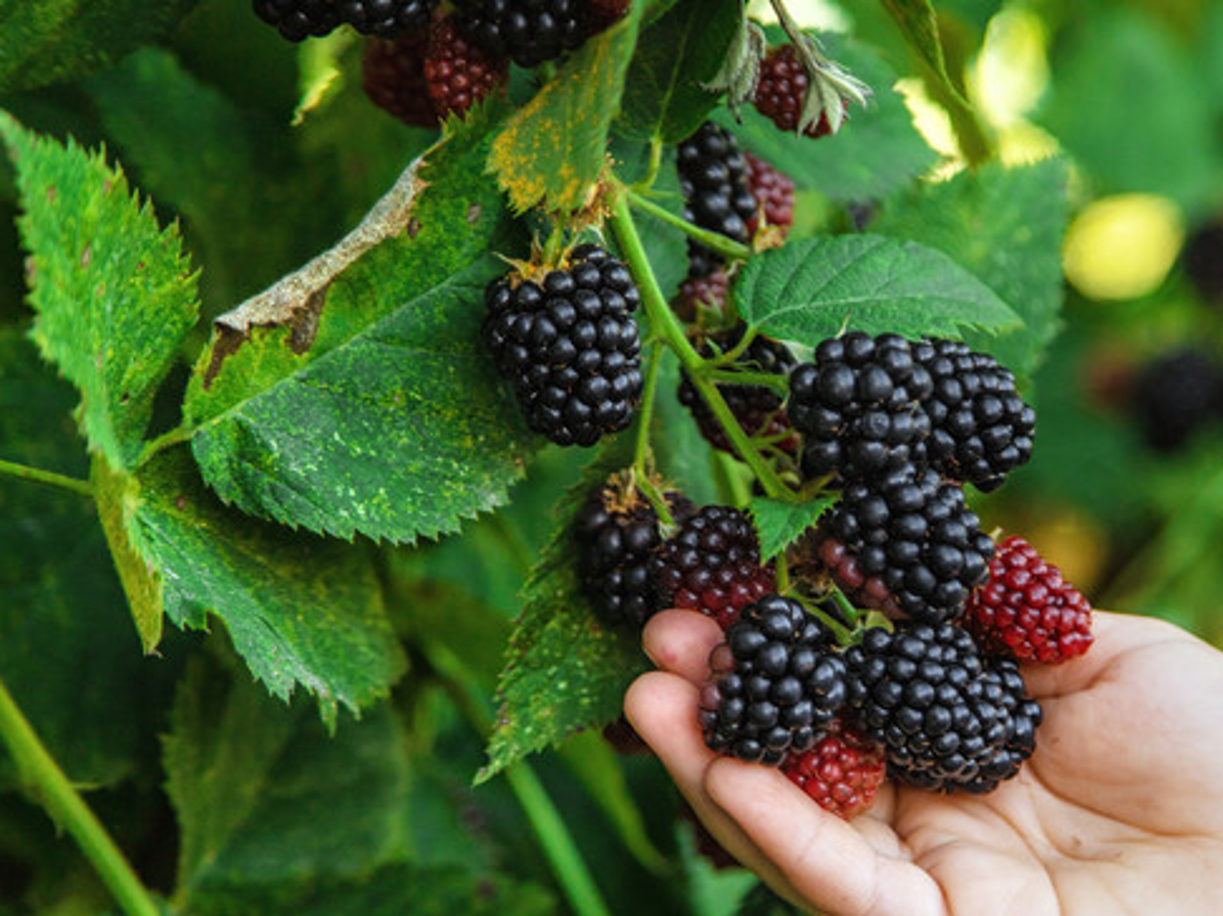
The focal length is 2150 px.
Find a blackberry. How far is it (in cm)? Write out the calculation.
Pixel: (569, 346)
Endpoints: (554, 270), (585, 441)
Size in pixels = √((585 - 554)² + (441 - 270)²) = 174 px
Physical size ≈ 2.5 cm
Distance from the camera = focal length × physical size / size in pixels = 2150 × 2.5 / 174 = 30.9 cm
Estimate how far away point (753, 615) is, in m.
0.33
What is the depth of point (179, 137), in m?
0.38
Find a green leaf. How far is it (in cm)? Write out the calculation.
Pixel: (376, 383)
Endpoints: (275, 519), (497, 192)
Size in pixels = √((497 - 275)² + (519 - 192)²) = 395 px
Physical size ≈ 5.9 cm
Distance from the camera = focal length × physical size / size in pixels = 2150 × 5.9 / 395 = 32.1 cm
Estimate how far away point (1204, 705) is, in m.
0.39
